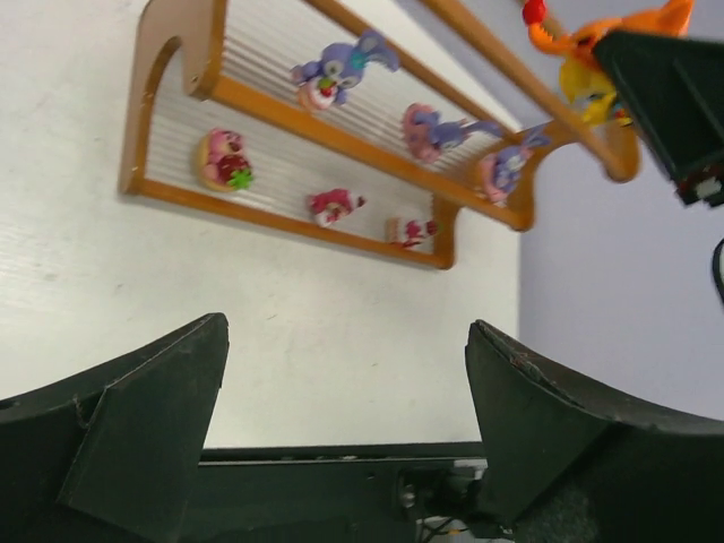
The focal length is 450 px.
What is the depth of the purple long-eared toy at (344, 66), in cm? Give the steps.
True size ≈ 3.4 cm
Edge pixels: (330, 44), (355, 84)
Size in pixels = √((355 − 330)² + (84 − 44)²) = 47 px
Depth = focal length × true size / size in pixels = 450 × 3.4 / 47 = 32.6 cm
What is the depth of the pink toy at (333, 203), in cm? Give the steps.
True size ≈ 5.5 cm
Edge pixels: (313, 214), (354, 193)
Size in pixels = √((354 − 313)² + (214 − 193)²) = 46 px
Depth = focal length × true size / size in pixels = 450 × 5.5 / 46 = 53.8 cm
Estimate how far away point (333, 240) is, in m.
0.561
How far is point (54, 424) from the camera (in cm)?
6.6
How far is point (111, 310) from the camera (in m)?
0.392
